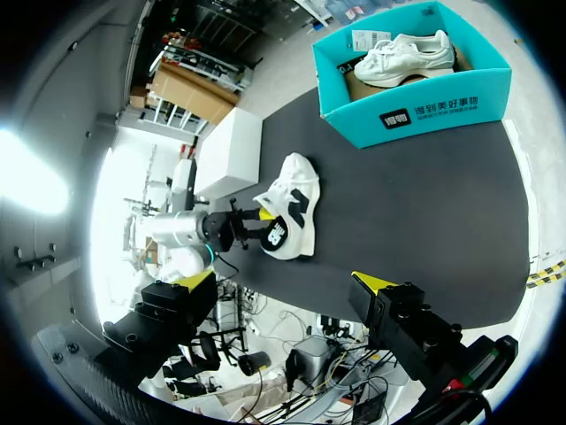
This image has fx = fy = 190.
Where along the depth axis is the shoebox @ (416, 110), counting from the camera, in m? 0.236 m
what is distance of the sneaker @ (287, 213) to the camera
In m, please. 0.437 m
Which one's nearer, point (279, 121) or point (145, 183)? Point (279, 121)
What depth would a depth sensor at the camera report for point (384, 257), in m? 0.342 m
